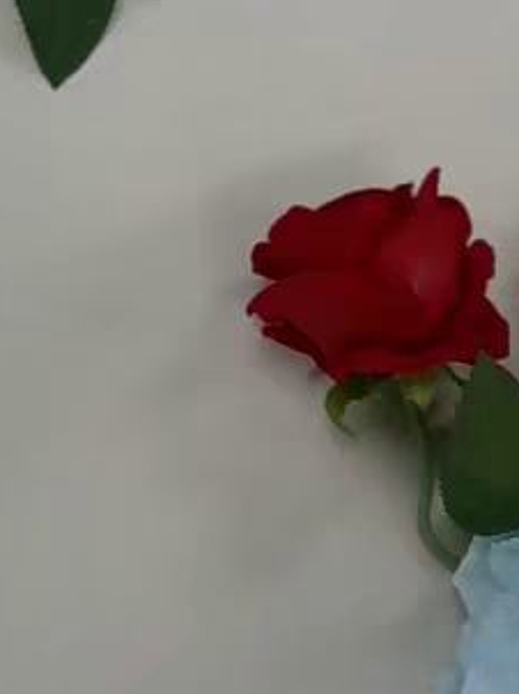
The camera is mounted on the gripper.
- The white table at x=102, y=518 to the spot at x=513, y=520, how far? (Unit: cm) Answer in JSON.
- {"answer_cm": 13.0}
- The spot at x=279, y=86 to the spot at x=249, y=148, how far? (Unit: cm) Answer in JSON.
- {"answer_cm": 3.5}
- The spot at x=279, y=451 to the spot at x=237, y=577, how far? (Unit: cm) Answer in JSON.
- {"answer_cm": 4.6}
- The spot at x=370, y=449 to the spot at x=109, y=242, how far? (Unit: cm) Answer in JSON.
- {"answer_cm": 12.0}
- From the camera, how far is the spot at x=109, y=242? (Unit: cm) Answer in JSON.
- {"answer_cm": 32.7}
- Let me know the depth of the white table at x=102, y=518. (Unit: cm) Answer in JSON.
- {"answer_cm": 29.4}
